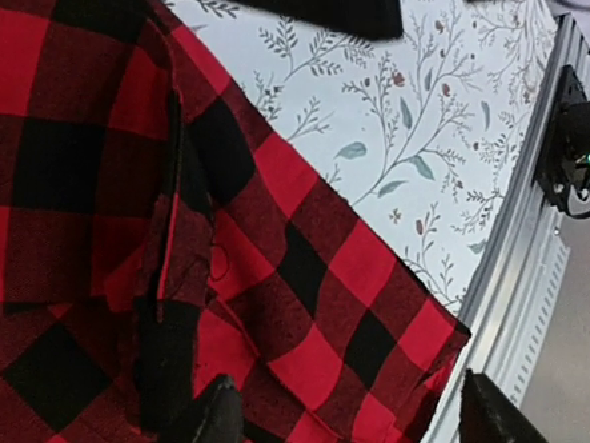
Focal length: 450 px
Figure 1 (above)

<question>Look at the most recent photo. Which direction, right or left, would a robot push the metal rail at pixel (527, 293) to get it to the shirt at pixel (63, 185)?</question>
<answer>left</answer>
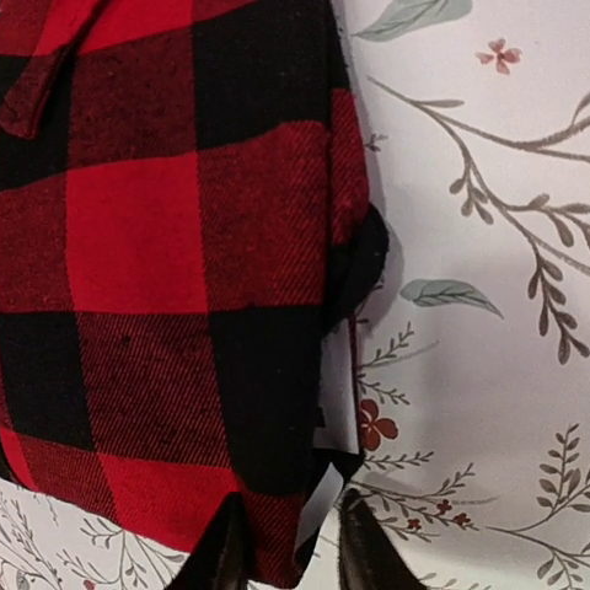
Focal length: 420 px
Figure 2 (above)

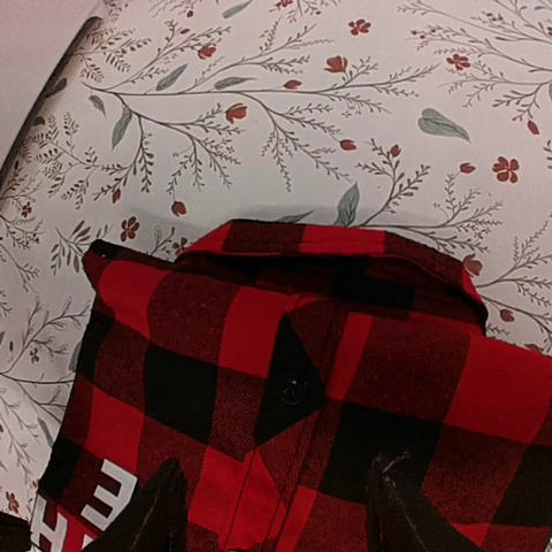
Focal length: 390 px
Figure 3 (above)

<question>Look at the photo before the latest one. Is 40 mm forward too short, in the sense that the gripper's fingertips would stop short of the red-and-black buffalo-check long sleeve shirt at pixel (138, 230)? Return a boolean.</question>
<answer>false</answer>
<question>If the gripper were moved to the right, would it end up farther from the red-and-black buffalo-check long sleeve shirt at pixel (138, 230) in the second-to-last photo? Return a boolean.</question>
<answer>true</answer>
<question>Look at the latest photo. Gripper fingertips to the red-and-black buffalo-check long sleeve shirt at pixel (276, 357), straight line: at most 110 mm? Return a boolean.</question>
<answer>true</answer>
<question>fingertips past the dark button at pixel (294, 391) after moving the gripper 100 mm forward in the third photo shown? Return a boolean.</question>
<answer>true</answer>
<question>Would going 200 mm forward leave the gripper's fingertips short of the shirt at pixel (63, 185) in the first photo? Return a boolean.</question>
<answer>false</answer>
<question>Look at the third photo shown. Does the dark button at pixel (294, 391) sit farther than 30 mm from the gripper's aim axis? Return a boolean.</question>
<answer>false</answer>
